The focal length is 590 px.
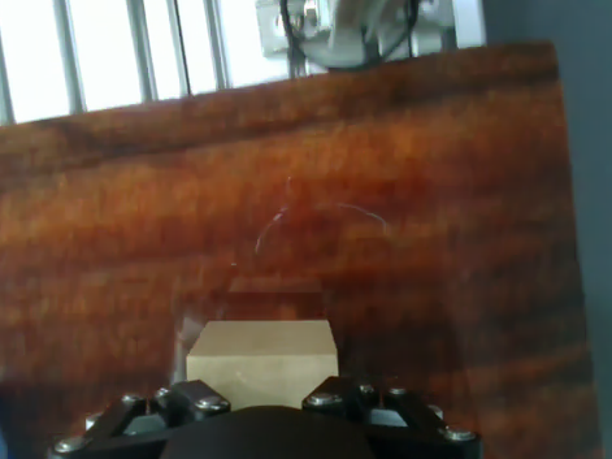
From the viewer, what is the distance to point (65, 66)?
33.0 centimetres

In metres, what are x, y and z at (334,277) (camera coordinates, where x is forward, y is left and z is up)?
(0.340, -0.016, -0.028)

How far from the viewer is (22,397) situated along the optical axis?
0.34 meters

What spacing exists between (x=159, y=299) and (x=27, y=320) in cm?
7.9

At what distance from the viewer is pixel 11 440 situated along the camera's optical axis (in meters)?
0.35

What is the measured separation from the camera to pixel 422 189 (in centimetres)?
33.6

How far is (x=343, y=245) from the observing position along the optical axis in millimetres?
339

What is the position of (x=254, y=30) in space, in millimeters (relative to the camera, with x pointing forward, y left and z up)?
(329, 29, 112)

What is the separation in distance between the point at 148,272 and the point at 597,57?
0.935ft

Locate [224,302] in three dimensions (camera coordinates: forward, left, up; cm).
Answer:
(34.1, 4.8, -4.3)

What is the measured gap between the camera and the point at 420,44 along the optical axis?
0.33 metres

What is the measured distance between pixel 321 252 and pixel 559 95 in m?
0.16

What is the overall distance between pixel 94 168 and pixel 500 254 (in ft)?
0.78

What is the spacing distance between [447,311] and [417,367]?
3.7 centimetres

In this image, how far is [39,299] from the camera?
34.1 centimetres

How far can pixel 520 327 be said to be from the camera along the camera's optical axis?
0.34 meters

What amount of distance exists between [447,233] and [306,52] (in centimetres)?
13.0

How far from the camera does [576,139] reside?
34.6 centimetres
